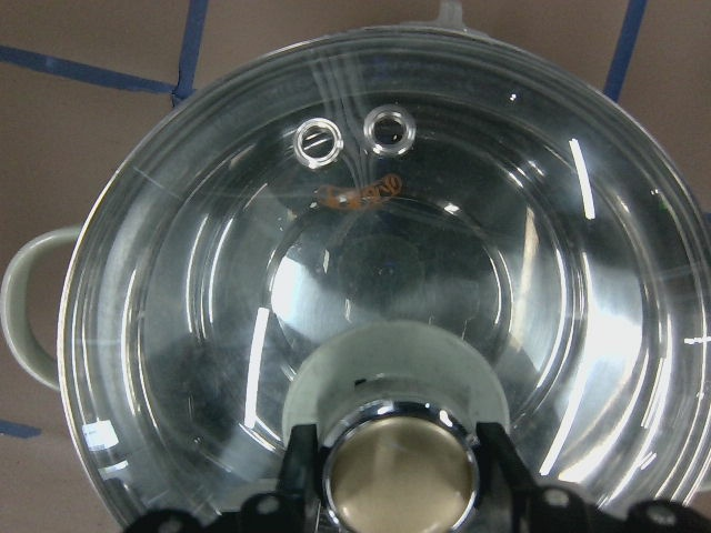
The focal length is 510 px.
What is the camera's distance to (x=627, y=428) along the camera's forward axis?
20.7cm

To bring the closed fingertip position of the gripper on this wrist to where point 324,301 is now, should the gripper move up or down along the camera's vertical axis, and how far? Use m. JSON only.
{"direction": "up", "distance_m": 0.043}

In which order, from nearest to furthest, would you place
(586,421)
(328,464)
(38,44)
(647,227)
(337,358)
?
(328,464) → (337,358) → (647,227) → (586,421) → (38,44)

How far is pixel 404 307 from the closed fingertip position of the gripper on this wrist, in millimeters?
90

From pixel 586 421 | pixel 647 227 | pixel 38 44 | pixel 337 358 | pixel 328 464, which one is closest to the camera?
pixel 328 464

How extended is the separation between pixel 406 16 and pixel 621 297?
0.191 m

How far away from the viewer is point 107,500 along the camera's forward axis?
184 mm

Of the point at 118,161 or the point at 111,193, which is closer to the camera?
the point at 111,193

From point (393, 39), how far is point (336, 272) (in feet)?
0.338

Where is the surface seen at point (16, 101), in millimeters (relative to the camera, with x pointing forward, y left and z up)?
(299, 203, 95)

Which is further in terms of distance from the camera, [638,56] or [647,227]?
[638,56]

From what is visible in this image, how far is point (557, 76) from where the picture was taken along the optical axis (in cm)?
17.2

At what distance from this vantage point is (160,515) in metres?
0.103

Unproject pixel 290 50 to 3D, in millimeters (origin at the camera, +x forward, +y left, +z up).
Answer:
(171, 24, 71)

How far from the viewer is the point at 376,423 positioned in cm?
13.6

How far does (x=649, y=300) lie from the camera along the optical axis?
19.7cm

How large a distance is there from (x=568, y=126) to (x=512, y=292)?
8.5 centimetres

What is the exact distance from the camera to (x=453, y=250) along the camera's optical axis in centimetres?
23.8

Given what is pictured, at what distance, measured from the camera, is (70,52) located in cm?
29.3

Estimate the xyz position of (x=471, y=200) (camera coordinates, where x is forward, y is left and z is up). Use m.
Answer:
(0.227, -0.048, 0.028)

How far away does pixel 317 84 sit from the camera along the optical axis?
183mm

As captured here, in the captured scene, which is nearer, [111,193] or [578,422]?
[111,193]

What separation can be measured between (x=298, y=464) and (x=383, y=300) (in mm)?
118

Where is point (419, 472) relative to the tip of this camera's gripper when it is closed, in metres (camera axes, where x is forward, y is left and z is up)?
(-0.023, -0.004, 0.004)

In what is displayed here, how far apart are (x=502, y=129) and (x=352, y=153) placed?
0.059 m

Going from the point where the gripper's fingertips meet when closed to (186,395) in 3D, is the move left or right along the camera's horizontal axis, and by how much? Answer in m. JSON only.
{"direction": "left", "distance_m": 0.084}

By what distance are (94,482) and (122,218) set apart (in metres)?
0.095
